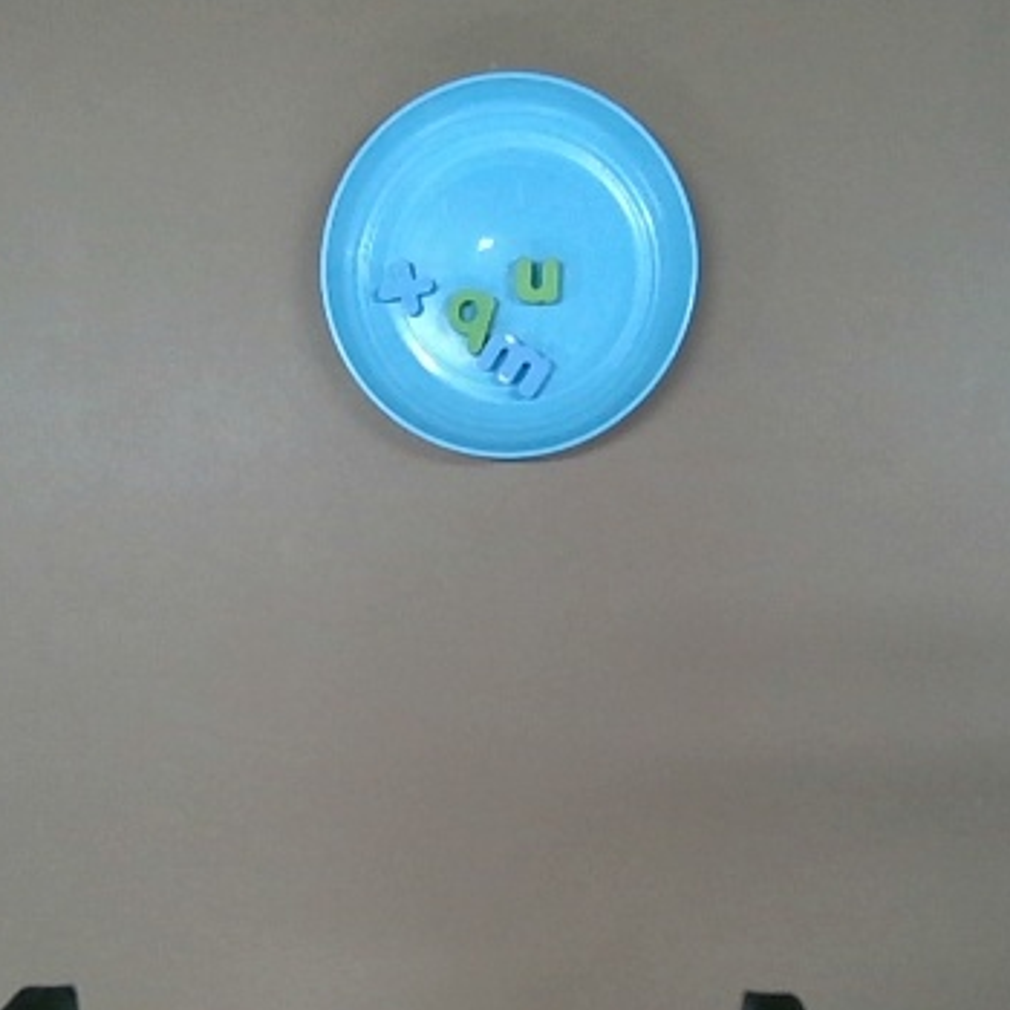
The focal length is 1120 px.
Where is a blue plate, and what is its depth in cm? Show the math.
Pixel: (512, 258)
Edge pixels: (509, 73), (509, 457)
Apparent size = 457 − 73 = 384 px
Actual size ≈ 19.9 cm
Distance from the camera = focal length × actual size / apparent size = 1120 × 19.9 / 384 = 58.0 cm
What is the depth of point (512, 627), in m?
0.639
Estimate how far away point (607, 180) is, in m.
0.595
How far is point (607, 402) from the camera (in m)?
0.606
